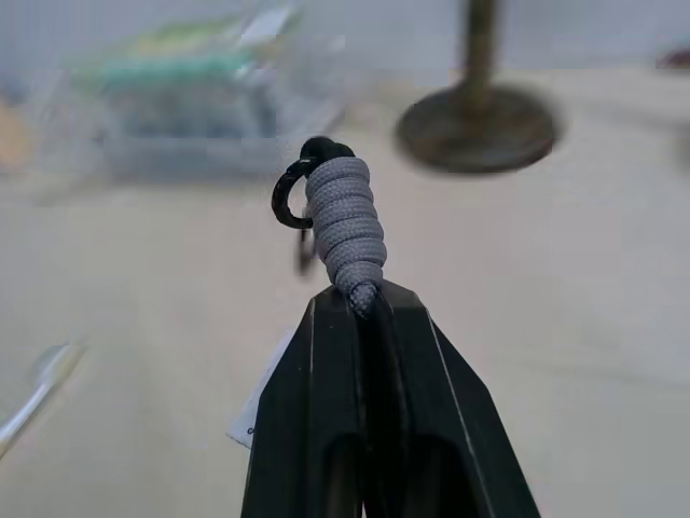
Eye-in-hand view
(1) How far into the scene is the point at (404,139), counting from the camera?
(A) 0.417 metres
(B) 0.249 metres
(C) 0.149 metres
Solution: A
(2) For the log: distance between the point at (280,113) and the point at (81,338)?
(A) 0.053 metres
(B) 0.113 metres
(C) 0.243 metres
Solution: C
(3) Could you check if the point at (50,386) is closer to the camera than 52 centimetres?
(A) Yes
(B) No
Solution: A
